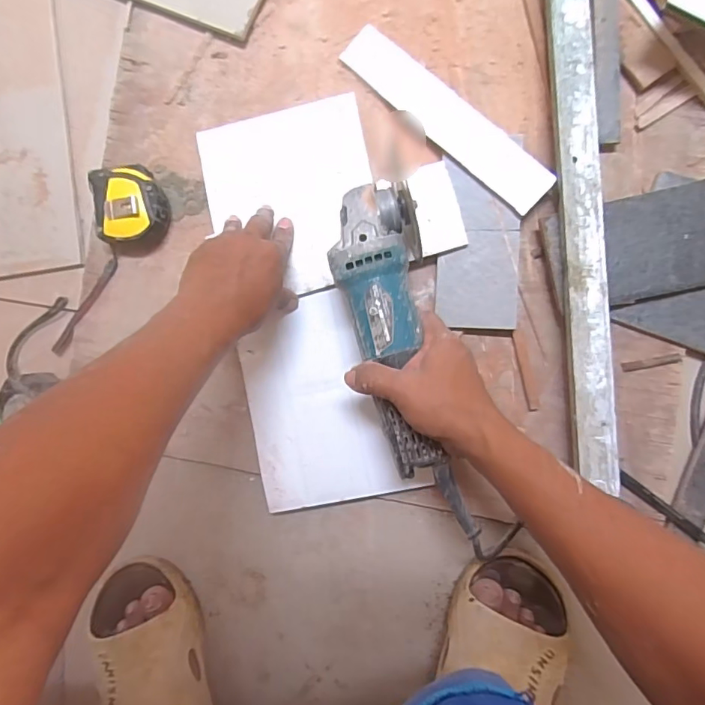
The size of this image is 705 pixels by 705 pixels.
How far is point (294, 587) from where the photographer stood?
19.82 inches

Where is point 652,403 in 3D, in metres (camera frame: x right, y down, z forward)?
(0.287, 0.049, 0.472)

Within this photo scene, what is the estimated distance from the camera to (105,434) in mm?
238

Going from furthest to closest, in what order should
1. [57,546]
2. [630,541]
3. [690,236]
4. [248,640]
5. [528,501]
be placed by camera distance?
1. [248,640]
2. [690,236]
3. [528,501]
4. [630,541]
5. [57,546]

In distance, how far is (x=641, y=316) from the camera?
46.9cm

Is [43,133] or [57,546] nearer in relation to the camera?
[57,546]

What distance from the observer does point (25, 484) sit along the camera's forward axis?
0.199 meters

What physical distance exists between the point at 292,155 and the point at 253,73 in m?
0.107

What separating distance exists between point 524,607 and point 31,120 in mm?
706

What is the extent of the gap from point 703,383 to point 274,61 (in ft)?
1.769

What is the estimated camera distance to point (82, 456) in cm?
22.5

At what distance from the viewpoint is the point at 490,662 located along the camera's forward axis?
425 millimetres

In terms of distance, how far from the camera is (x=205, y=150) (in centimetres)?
50.6

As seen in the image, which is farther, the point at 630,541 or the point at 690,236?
the point at 690,236

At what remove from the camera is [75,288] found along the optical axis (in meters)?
0.526

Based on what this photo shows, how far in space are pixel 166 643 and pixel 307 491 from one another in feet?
0.611

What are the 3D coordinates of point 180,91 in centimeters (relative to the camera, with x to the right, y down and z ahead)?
(-18.3, -27.7, 52.2)

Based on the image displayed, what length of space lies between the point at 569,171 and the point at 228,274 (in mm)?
316

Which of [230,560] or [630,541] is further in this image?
[230,560]

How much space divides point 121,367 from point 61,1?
0.505 meters

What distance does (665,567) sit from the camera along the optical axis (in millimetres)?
282

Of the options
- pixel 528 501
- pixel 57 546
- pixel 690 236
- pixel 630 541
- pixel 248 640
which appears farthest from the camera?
pixel 248 640

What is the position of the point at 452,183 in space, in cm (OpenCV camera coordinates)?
(9.7, -16.3, 47.6)
